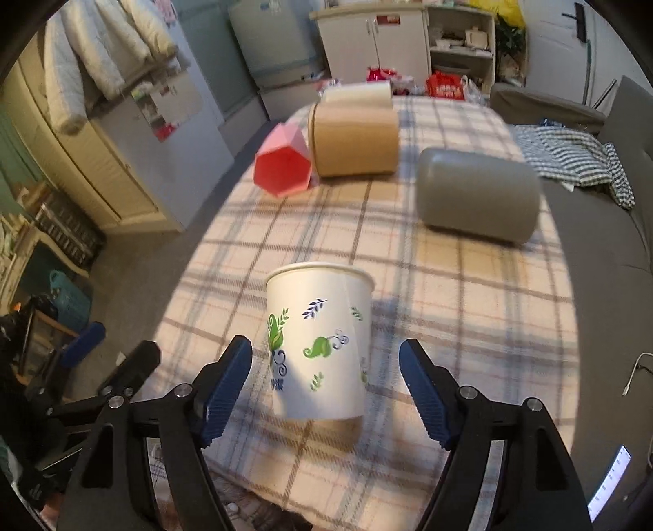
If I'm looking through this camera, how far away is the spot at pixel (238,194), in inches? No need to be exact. 12 inches
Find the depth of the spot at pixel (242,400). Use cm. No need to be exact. 17 centimetres
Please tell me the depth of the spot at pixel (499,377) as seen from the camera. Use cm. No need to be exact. 13 centimetres
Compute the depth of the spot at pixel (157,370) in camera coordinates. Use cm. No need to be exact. 20 centimetres
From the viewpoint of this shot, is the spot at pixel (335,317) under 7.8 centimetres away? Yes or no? no
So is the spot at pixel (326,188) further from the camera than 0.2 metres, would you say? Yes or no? yes
